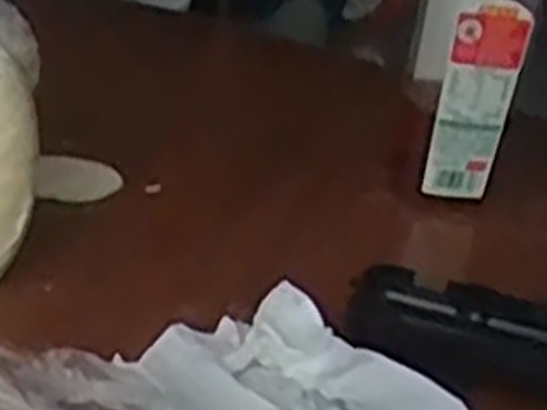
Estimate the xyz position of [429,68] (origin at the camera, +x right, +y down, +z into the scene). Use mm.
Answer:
(91, -80, 703)

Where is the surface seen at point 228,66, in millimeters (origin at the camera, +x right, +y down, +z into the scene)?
(-40, -124, 1078)

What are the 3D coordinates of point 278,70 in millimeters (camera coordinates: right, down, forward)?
(5, -117, 1043)

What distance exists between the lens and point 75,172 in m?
0.654

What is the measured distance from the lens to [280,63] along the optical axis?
1041mm

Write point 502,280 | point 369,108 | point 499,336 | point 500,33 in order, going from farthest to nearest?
point 369,108, point 502,280, point 500,33, point 499,336

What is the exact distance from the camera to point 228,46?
1.069 m

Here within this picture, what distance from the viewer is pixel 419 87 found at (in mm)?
713

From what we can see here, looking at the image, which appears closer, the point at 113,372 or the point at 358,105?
the point at 113,372

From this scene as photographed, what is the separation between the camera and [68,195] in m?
0.645

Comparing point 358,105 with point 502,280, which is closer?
point 502,280

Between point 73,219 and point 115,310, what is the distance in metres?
0.079

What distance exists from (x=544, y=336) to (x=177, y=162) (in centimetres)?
64.3

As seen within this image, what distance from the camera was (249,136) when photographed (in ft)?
3.575

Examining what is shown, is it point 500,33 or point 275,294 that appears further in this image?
point 500,33

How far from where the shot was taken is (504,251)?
0.749m

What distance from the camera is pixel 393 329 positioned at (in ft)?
1.850

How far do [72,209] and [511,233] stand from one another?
0.916 ft

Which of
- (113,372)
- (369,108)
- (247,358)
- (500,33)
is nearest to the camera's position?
(113,372)

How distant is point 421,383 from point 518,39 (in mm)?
272

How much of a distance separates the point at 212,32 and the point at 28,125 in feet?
1.924

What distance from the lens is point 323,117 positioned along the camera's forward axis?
3.380ft

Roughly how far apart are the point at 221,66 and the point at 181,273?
52.9 cm
